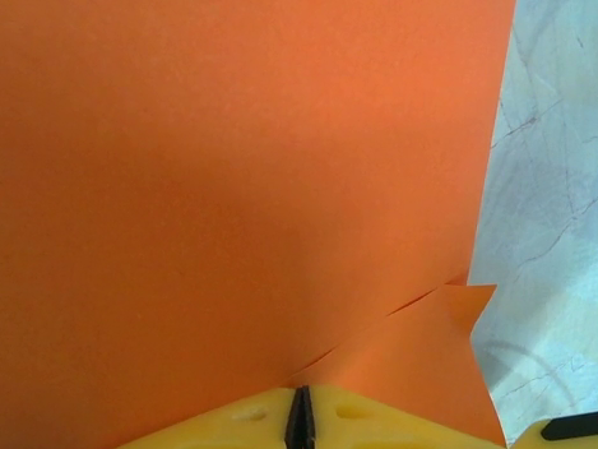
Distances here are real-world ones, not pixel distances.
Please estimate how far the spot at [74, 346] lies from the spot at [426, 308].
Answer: 3.0 inches
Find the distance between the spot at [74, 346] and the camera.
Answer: 2.4 inches
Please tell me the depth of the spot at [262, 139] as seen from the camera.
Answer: 2.7 inches
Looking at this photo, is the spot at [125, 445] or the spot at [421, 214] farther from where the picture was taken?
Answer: the spot at [421, 214]
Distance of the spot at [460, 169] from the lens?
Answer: 4.1 inches
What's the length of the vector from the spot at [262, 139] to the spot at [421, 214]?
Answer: 1.7 inches
